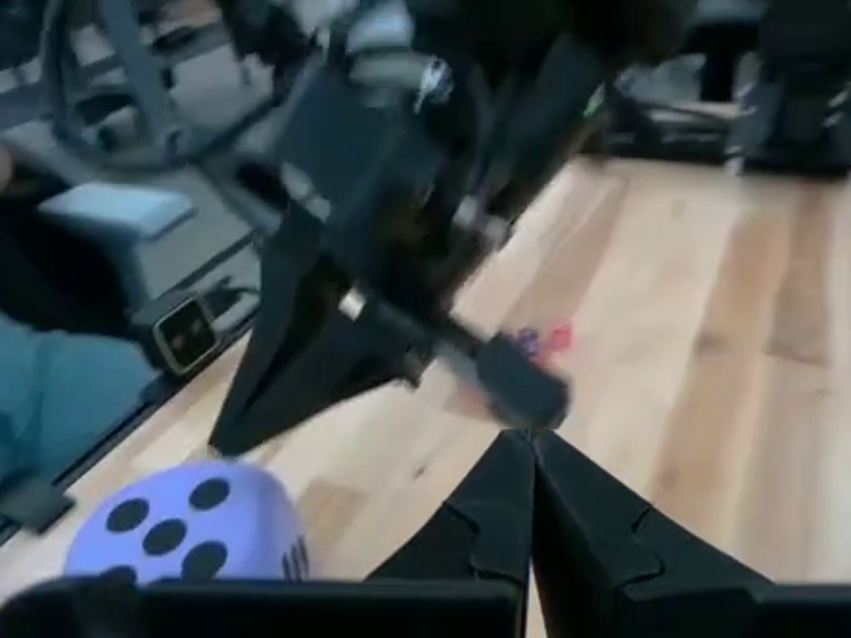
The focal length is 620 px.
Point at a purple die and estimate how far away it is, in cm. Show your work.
Pixel: (202, 524)
Edges: (83, 525), (298, 517)
Span in the image = √((298 - 83)² + (525 - 517)²) = 215 px
Real span ≈ 8.4 cm
Distance from the camera = focal length × real span / span in the image = 620 × 8.4 / 215 = 24.2 cm
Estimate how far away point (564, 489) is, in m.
0.080
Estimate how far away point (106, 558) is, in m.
0.233
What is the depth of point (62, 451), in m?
0.752
